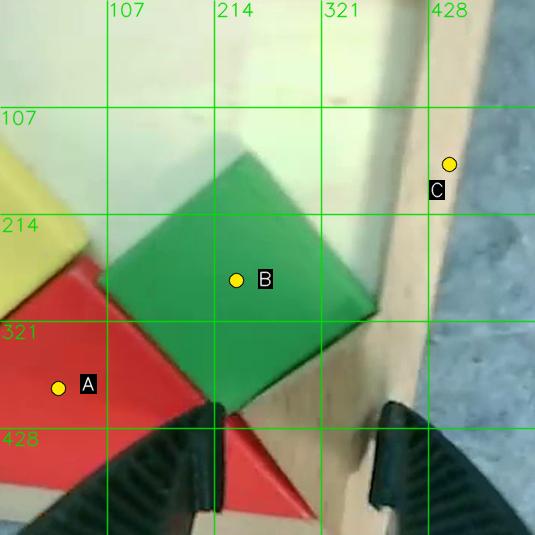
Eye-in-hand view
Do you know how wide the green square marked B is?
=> Close to 3.5 cm.
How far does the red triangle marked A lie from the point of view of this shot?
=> The red triangle marked A sits about 12.6 cm away.
